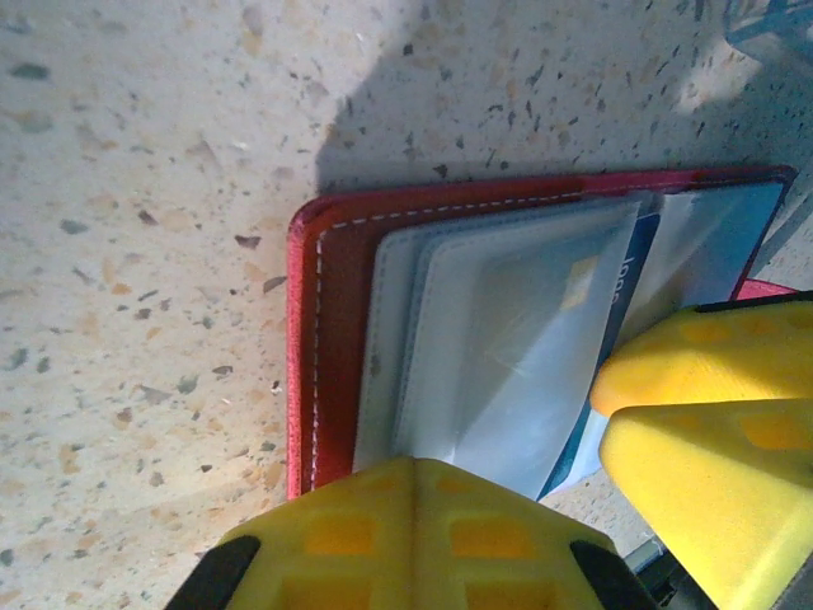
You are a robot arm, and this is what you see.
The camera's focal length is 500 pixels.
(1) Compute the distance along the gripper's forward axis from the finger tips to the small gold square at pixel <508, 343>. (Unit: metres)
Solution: 0.014
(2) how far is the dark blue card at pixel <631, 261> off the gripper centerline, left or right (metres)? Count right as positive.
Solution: 0.049
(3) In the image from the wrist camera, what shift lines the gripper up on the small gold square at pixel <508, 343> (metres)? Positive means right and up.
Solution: [0.018, 0.023]
